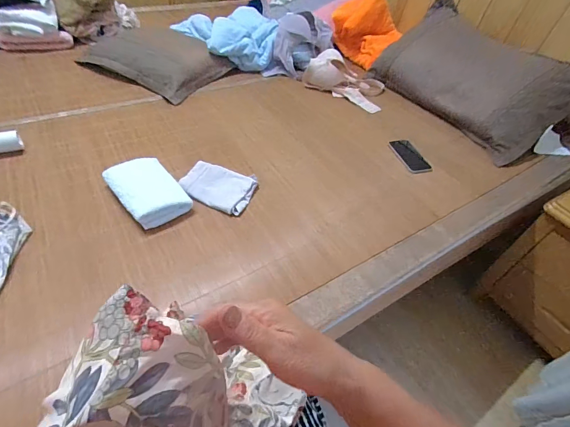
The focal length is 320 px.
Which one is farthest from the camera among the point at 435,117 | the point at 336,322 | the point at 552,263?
the point at 435,117

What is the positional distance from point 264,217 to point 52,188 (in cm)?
49.5

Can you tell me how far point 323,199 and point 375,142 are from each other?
328 mm

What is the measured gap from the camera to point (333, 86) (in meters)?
1.25

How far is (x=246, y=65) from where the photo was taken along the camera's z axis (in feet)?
4.26

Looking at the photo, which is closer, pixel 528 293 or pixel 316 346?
pixel 316 346

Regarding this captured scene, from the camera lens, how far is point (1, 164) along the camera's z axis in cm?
79.4

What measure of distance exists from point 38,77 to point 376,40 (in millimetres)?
1354

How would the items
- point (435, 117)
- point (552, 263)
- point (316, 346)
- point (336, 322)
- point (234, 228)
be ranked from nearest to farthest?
point (316, 346) → point (336, 322) → point (234, 228) → point (552, 263) → point (435, 117)

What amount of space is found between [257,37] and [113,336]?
4.407 ft

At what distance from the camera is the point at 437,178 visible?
920 millimetres

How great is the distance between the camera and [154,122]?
101.4cm

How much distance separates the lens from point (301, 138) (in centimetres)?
108.9

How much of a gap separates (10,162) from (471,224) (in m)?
1.13

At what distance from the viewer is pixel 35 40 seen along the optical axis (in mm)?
1251

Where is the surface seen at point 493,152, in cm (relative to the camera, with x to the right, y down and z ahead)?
(67.1, -19.6, 103.9)

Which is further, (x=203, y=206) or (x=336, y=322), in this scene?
(x=203, y=206)

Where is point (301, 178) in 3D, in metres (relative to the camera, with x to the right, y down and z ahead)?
(0.047, -0.099, 0.900)

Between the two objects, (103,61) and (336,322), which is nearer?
(336,322)

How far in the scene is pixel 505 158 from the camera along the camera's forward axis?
1.03m

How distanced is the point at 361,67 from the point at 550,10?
0.66 m

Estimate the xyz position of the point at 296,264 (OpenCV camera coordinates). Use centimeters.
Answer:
(2.3, 10.6, 66.5)

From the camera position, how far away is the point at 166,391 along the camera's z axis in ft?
0.73
